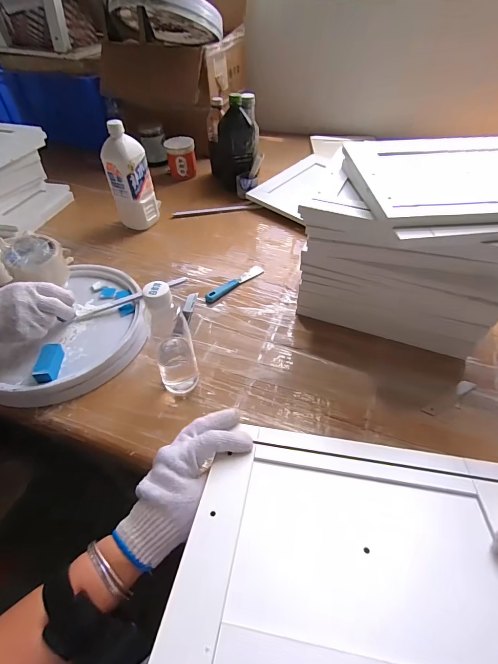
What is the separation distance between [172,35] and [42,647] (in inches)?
54.28

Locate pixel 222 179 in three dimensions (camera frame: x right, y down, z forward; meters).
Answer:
(-0.074, -0.421, 0.943)

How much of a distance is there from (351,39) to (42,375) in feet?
5.80

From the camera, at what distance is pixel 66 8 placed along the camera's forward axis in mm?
1011

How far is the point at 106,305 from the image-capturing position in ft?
2.03

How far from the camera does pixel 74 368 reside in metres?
0.53

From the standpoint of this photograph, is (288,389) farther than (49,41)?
No

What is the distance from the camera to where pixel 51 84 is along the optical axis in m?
1.08

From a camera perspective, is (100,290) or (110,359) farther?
(100,290)

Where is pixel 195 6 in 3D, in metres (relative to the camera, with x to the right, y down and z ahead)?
(-0.141, -0.856, 0.898)

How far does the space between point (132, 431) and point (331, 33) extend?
1.79 meters

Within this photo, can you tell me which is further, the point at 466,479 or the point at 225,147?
the point at 225,147

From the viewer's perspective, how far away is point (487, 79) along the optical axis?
122.4cm

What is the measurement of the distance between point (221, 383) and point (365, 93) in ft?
5.45

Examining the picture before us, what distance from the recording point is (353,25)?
55.23 inches

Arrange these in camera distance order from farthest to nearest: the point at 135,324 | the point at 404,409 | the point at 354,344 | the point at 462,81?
the point at 462,81, the point at 354,344, the point at 135,324, the point at 404,409

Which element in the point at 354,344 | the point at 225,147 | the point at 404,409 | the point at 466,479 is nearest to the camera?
the point at 466,479

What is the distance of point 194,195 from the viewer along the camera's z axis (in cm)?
95.8

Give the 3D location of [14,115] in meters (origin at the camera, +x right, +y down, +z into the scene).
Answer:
(-0.857, -0.789, 1.247)

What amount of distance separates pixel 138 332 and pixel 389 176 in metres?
0.43

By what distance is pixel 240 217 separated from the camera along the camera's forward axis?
89.7 centimetres

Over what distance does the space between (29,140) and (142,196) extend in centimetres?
32.6

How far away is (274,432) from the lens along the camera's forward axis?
37.3 cm
